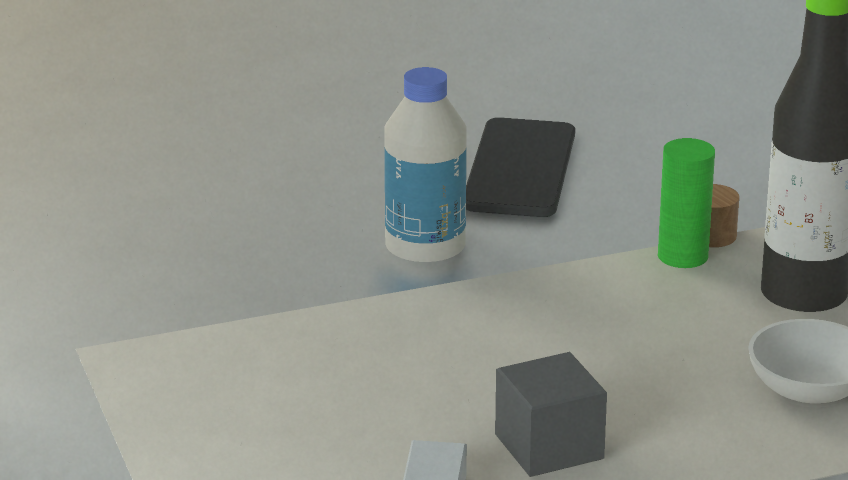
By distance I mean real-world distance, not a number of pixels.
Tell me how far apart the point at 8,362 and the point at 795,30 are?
2.606 ft

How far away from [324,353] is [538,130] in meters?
0.352

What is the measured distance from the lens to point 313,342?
5.453 ft

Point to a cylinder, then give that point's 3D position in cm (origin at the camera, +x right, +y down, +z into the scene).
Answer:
[686, 202], at (18.2, -2.6, 172.4)

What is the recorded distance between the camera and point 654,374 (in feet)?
5.339

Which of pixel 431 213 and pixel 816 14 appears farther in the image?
pixel 431 213

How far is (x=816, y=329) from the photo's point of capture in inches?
64.38

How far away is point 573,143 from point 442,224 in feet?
0.696

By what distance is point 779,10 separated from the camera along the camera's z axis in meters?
2.143

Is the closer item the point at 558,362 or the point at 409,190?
the point at 558,362

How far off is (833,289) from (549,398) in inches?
11.12

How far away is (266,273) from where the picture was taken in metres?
1.745

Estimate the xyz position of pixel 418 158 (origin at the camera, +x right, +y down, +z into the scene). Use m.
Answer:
(-0.004, -0.056, 1.719)

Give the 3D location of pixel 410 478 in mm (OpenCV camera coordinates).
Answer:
(-8, 142, 1479)

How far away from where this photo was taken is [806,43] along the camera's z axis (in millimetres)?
1625

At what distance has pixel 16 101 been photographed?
1985 mm

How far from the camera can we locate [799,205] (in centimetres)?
166.0

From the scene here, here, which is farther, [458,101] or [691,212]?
[458,101]

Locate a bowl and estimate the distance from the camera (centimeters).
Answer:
(803, 359), 163.3 centimeters
